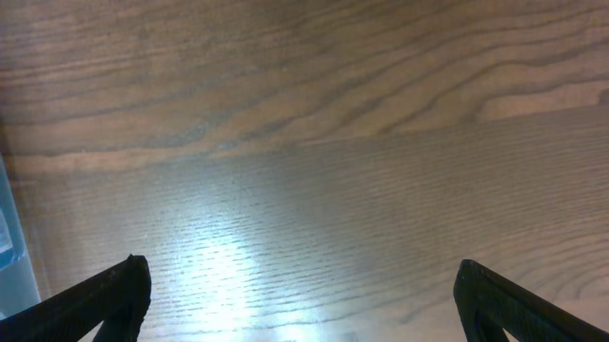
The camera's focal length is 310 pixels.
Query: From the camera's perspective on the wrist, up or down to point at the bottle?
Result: Down
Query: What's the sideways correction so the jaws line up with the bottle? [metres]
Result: Left 0.240 metres
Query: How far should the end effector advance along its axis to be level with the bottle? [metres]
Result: 0.119 metres
